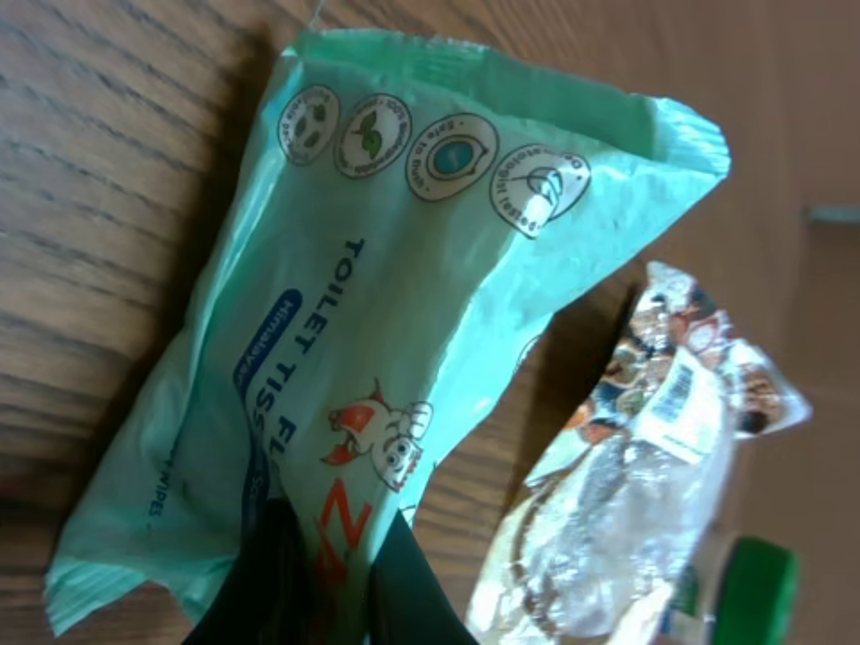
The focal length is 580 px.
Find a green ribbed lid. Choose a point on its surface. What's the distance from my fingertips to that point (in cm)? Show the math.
Where the fingertips would meet: pixel (348, 533), depth ≈ 9.5 cm
Green ribbed lid: pixel (758, 588), depth ≈ 28.4 cm
Forward = object depth - fingertip depth = 28.4 - 9.5 = 18.9 cm
Right of the fingertips ≈ 20.2 cm
Down from the fingertips ≈ 9.8 cm
Total distance = √(forward² + right² + down²) = √(18.9² + 20.2² + 9.8²) = 29.3 cm
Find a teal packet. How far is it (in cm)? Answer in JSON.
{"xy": [459, 178], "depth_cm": 8.4}
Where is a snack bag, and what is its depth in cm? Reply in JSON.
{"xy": [595, 540], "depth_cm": 25.4}
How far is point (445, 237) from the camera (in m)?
0.082
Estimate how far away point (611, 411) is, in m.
0.237
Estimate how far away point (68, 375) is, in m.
0.106
